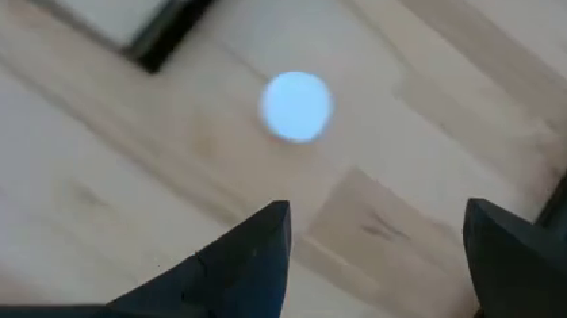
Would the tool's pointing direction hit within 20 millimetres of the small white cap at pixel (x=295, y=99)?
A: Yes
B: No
B
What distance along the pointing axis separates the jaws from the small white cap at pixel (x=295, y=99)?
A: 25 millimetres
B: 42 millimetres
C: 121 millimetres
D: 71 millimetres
D
